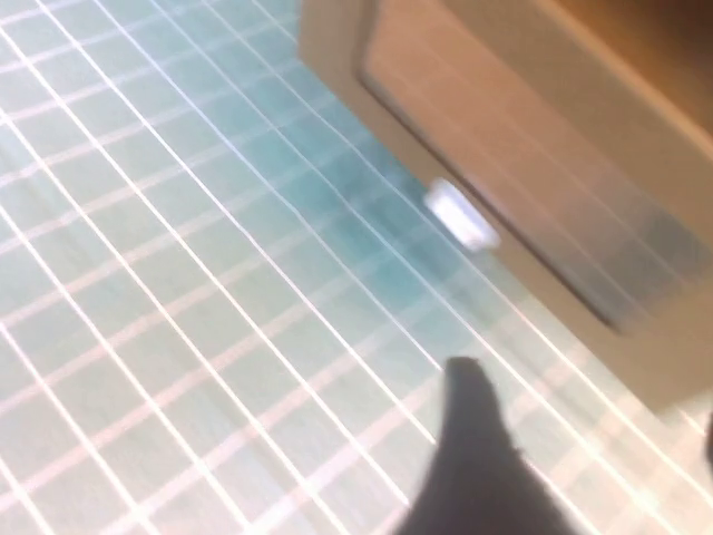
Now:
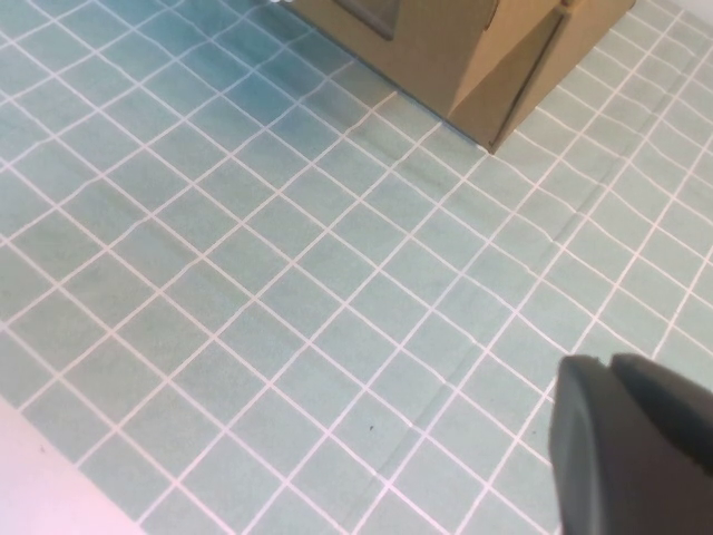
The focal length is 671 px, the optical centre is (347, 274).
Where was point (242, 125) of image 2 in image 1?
[369, 313]
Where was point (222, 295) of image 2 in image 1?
out of view
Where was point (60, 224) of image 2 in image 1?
[160, 426]
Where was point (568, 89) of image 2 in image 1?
out of view
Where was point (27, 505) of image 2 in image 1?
out of view
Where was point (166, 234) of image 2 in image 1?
[274, 453]
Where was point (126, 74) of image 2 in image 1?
[256, 239]
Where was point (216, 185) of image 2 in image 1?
[337, 392]
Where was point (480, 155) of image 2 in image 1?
hidden
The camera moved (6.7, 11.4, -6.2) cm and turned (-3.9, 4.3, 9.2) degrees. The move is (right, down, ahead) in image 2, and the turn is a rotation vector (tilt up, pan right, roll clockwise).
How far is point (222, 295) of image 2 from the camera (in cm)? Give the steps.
Match in image 1: out of view, so can't triangulate
Depth by eye: about 44.6 cm
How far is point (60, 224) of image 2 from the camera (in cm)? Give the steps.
Match in image 1: (160, 426)
Lens distortion: small
Without the rotation = (160, 426) rotated by (3.9, -4.3, -9.2) degrees = (131, 414)
Disparity in y = 414 - 224 = 190 px
Pixels from centre = 414 - 274 = 140 px
Depth = (focal length * move down - pixels from centre * move ahead) / disparity = (671 * 11.4 - 140 * (-6.2)) / 190 = (7649.4 - (-868)) / 190 = 8517.4 / 190 = 44.8 cm
